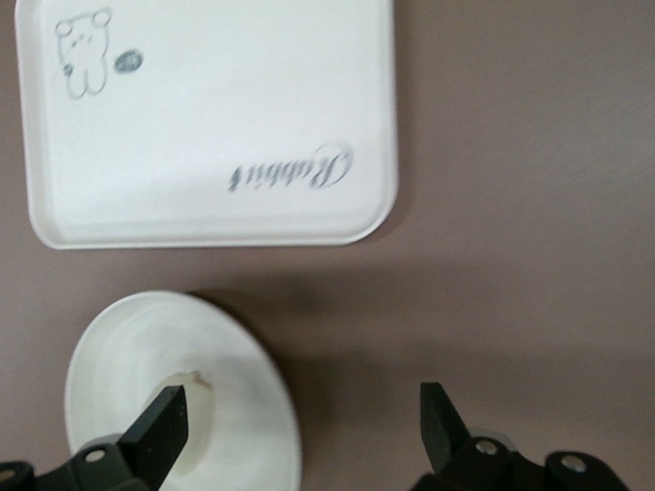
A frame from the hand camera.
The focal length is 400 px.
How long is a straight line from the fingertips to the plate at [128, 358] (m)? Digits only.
0.209
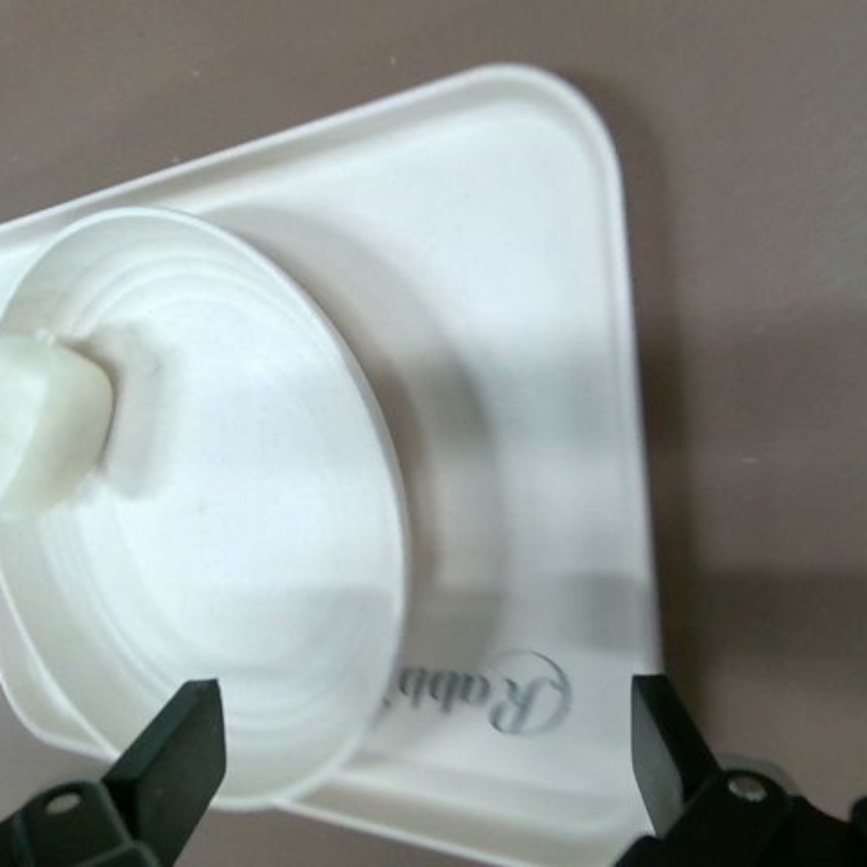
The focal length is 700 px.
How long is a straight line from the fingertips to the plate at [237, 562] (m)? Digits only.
0.117
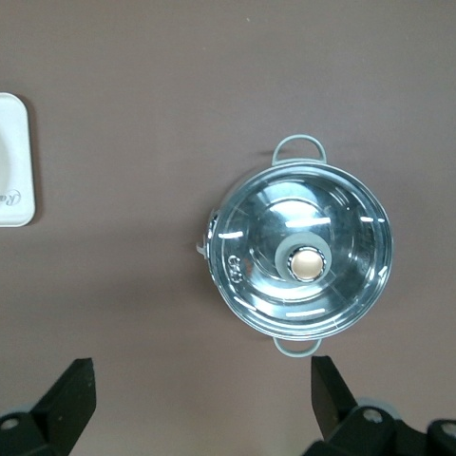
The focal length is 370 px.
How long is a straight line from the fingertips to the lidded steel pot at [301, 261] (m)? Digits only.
0.291
